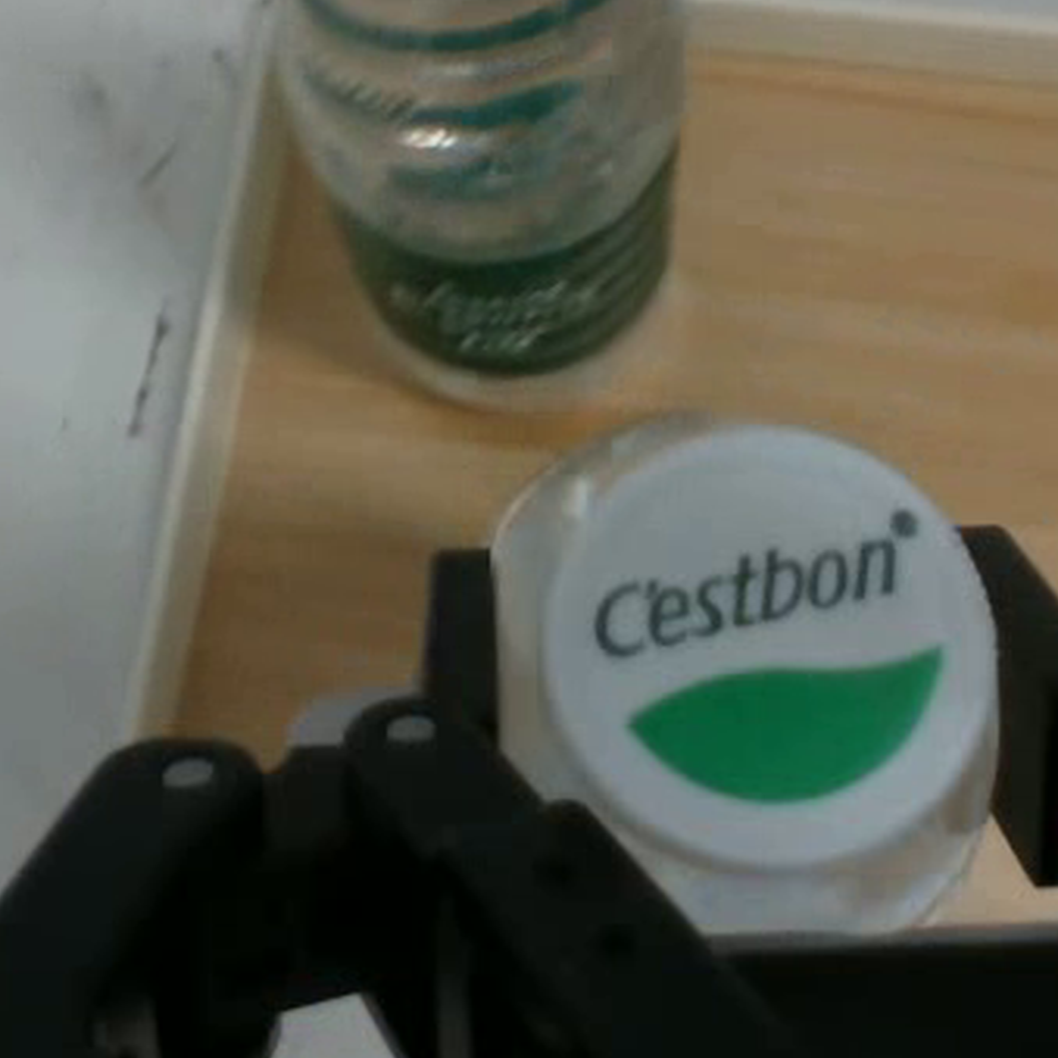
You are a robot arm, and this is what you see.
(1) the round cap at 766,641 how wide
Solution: The round cap at 766,641: about 3.9 cm.
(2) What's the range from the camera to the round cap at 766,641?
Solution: Somewhere near 16.8 cm.
